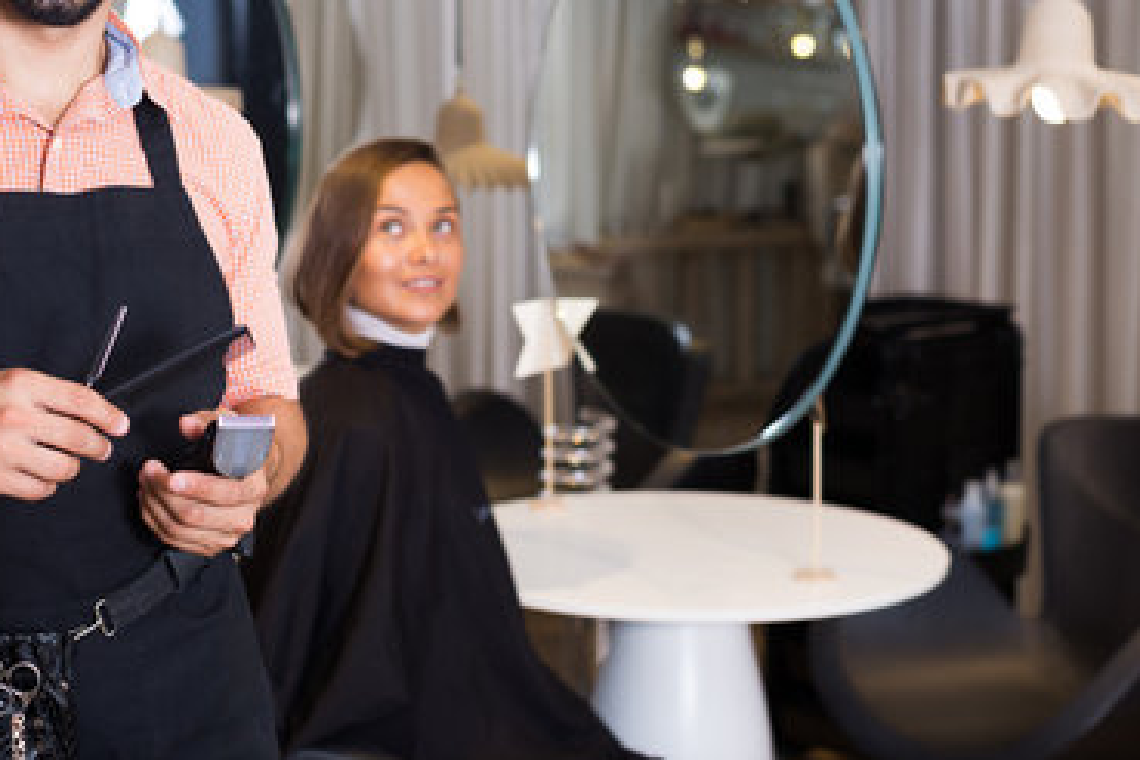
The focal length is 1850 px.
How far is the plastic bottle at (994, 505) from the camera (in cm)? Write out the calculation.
Endpoints: (992, 469), (992, 550)
Real size ~ 18.7 cm
Apparent size = 550 - 469 = 81 px
Distance from the camera = focal length * real size / apparent size = 1850 * 18.7 / 81 = 427.1 cm
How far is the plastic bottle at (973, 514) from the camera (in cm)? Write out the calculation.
Endpoints: (973, 478), (973, 551)
Real size ~ 16.6 cm
Apparent size = 551 - 478 = 73 px
Distance from the camera = focal length * real size / apparent size = 1850 * 16.6 / 73 = 420.7 cm
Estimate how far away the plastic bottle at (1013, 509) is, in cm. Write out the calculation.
Endpoints: (1010, 462), (1017, 544)
Real size ~ 19.2 cm
Apparent size = sqrt((1017 - 1010)**2 + (544 - 462)**2) = 82 px
Distance from the camera = focal length * real size / apparent size = 1850 * 19.2 / 82 = 433.2 cm
